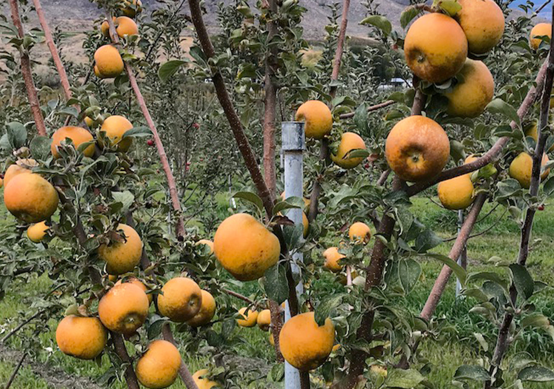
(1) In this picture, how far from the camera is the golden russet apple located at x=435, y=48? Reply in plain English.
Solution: About 82.3 centimetres.
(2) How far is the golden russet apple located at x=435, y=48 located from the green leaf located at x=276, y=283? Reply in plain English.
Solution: Roughly 32.7 centimetres.
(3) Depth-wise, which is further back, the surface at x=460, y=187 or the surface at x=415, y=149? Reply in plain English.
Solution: It would be the surface at x=460, y=187.
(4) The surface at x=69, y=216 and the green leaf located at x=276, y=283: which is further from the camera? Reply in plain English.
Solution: That would be the surface at x=69, y=216.
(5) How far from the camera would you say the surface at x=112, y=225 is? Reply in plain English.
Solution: Around 110.9 centimetres.
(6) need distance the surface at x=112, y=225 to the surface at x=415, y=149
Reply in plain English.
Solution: Straight line: 46.4 centimetres.
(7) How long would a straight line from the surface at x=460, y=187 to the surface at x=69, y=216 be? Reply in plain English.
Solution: Approximately 56.4 centimetres.
